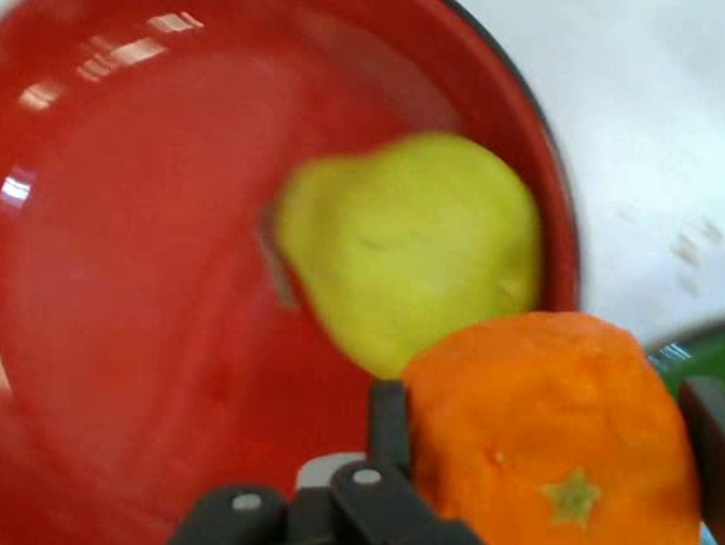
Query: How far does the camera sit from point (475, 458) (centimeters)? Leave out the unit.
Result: 16.0
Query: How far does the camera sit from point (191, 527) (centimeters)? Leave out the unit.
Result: 12.6
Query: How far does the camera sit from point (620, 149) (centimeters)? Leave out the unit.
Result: 36.4
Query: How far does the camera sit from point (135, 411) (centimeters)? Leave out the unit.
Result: 37.0
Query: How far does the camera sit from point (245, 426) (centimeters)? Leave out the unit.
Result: 36.4
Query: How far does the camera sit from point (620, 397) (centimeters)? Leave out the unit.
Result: 16.7
